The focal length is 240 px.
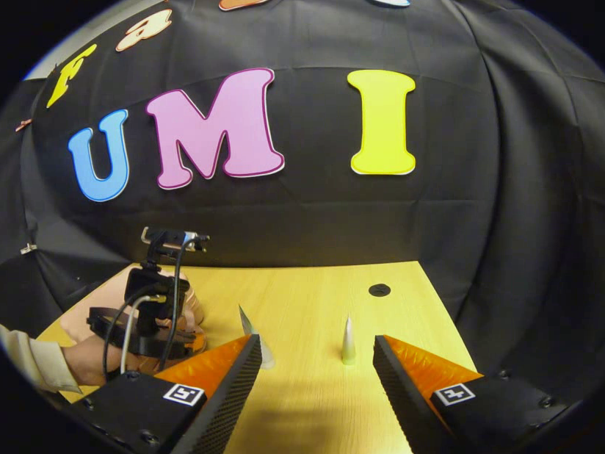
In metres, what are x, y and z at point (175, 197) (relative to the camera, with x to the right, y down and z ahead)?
(-0.352, -0.093, 0.582)

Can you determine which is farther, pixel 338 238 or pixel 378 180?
pixel 338 238

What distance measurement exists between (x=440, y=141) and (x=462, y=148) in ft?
0.24

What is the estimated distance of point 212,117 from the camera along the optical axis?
0.48m

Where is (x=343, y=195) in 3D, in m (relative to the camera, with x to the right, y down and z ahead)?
(0.097, -0.085, 0.555)

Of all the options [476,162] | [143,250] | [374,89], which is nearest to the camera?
[374,89]

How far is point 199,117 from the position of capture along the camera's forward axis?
18.71 inches

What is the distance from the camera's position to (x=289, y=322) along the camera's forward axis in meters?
0.46

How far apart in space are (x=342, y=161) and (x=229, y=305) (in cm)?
47.7

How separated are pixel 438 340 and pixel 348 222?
381 mm

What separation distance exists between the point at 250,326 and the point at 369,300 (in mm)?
303

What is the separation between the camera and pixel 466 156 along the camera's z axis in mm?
482

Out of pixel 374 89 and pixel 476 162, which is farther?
pixel 476 162

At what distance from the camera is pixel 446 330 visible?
351mm

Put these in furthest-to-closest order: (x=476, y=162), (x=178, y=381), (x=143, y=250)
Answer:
1. (x=143, y=250)
2. (x=476, y=162)
3. (x=178, y=381)

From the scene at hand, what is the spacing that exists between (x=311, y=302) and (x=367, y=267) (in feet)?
0.69

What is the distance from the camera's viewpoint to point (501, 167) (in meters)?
0.47

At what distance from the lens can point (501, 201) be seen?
485 millimetres

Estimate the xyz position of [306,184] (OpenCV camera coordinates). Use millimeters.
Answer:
(9, -115, 547)

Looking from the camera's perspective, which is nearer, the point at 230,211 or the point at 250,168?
the point at 250,168

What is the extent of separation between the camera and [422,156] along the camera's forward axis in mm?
495

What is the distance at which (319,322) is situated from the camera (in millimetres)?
452

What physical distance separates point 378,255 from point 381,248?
2.6cm
